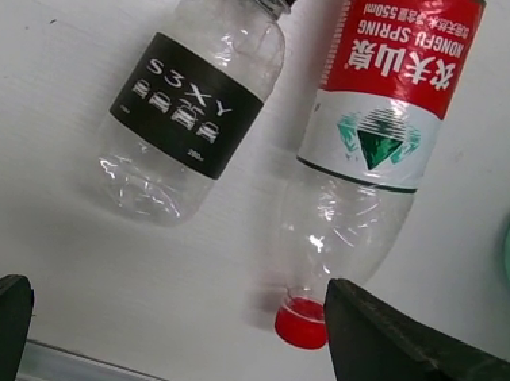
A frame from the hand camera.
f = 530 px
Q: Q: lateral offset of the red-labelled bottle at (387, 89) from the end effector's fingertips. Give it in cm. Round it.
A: Right: 9 cm
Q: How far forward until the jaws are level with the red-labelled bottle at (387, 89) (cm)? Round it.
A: Around 12 cm
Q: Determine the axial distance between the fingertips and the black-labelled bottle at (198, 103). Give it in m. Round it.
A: Around 0.10 m
